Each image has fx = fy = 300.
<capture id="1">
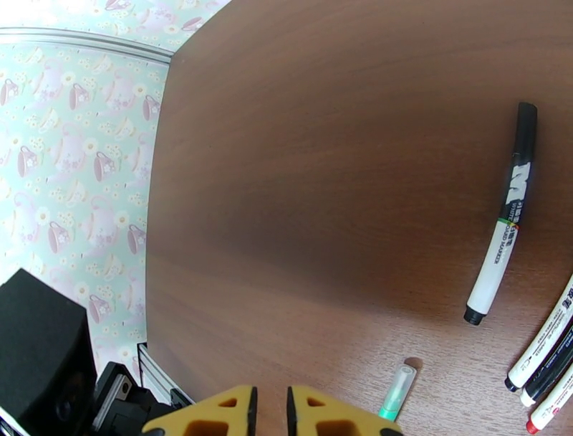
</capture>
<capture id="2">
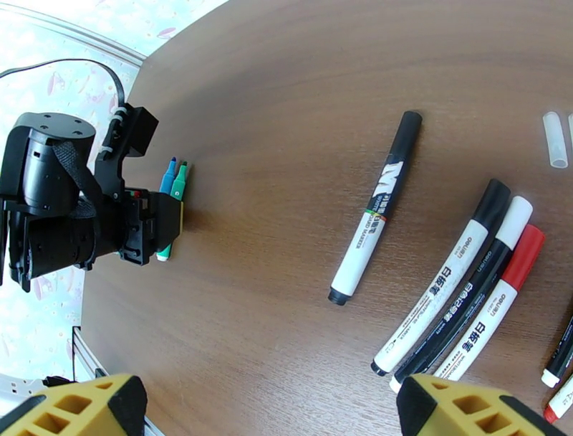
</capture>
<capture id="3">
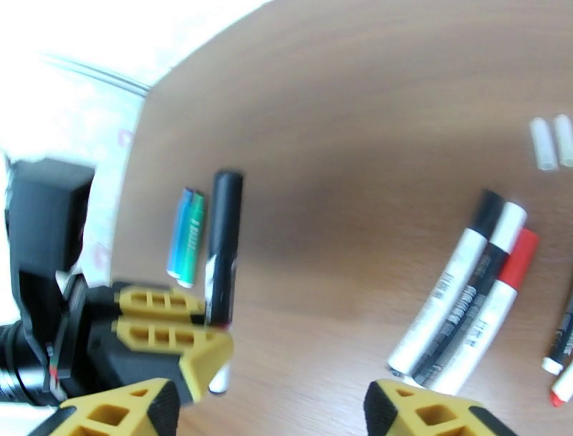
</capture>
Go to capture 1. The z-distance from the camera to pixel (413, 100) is 19.2 cm.
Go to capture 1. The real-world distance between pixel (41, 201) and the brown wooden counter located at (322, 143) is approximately 58.3 cm.
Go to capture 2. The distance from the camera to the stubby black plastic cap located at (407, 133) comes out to 18.3 cm.
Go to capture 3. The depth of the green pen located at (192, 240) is 37.1 cm.
